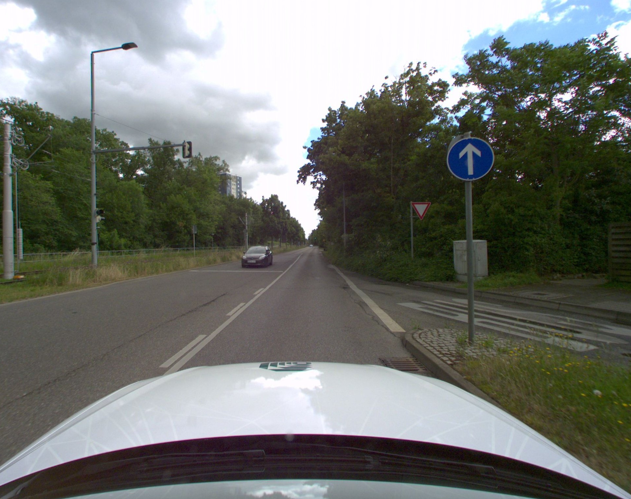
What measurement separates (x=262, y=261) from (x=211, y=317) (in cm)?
1483

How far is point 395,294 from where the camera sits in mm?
9976

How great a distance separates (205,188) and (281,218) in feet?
57.7

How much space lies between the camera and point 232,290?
1067 cm

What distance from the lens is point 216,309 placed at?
7.48 m

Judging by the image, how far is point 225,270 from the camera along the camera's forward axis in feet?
63.9

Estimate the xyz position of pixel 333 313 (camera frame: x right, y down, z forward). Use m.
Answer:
(0.39, 1.43, 7.29)

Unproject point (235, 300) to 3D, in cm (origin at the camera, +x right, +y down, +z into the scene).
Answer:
(-221, 141, 871)

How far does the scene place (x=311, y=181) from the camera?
26706mm

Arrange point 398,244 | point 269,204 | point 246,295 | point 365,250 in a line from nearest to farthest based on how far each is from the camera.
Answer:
point 246,295
point 398,244
point 365,250
point 269,204

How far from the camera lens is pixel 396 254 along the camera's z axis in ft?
50.3

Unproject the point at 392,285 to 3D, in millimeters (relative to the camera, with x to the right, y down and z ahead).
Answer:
(2949, 1362, 12654)

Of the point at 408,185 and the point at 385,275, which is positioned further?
the point at 408,185

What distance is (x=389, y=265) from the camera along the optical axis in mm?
14529

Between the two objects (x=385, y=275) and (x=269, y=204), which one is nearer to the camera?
(x=385, y=275)

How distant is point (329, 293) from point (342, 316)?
340 cm

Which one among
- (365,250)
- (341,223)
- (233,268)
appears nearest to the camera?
(365,250)

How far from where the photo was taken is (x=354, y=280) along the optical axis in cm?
1421

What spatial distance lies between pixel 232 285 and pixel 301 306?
512 centimetres

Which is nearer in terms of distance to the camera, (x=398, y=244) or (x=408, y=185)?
(x=398, y=244)

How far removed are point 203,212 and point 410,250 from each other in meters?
50.0

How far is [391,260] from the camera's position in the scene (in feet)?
48.0

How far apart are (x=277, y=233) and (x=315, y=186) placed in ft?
105
